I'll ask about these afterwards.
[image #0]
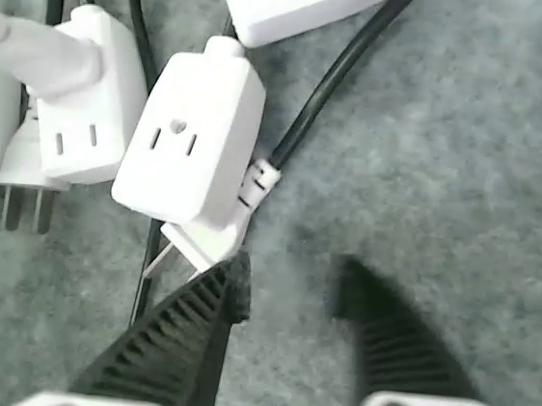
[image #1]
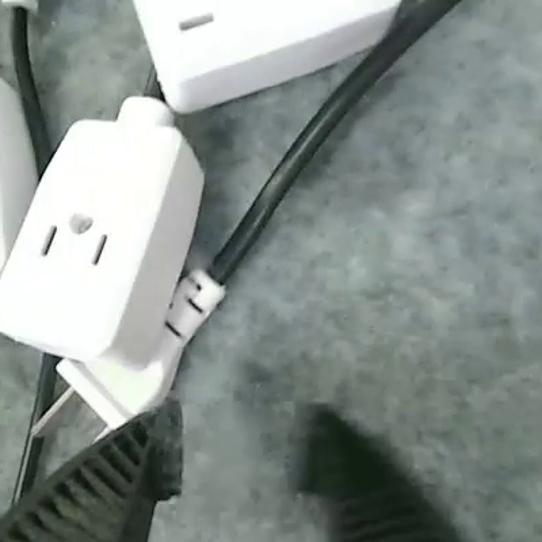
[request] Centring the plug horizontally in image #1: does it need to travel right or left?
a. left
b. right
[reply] b
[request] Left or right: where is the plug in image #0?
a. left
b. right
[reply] a
